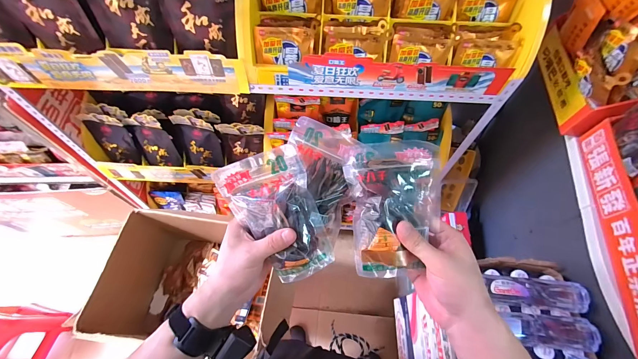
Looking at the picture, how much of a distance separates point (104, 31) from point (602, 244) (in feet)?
3.760

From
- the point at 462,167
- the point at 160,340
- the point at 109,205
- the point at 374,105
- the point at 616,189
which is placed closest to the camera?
the point at 160,340

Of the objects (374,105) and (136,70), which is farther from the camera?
(374,105)

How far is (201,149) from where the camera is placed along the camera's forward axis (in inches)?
37.69

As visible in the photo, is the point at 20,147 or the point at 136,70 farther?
the point at 20,147

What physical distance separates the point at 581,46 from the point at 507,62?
0.653 feet

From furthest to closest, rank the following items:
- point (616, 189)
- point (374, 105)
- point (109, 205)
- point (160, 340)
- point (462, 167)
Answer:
point (109, 205) > point (462, 167) > point (374, 105) > point (616, 189) > point (160, 340)

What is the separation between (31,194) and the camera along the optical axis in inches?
43.32

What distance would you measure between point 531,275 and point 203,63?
913 millimetres

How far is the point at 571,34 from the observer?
0.683m

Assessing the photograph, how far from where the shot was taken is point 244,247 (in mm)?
345

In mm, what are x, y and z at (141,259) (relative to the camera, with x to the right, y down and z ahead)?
(-648, 291, 1017)

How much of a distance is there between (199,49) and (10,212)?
1.235 meters

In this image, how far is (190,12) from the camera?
22.37 inches

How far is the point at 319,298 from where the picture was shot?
54.83 inches

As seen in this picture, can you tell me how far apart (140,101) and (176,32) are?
41.0 cm

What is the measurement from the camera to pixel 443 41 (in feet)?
2.004

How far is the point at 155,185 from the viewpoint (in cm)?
124.4

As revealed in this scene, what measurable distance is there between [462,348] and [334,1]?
68.2 centimetres

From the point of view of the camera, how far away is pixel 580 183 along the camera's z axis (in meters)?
0.649

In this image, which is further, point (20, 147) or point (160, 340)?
point (20, 147)

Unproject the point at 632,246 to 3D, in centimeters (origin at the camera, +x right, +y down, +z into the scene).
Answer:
(59.2, 12.7, 52.6)

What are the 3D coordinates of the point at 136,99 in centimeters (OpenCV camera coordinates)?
(-59.1, -25.8, 90.1)
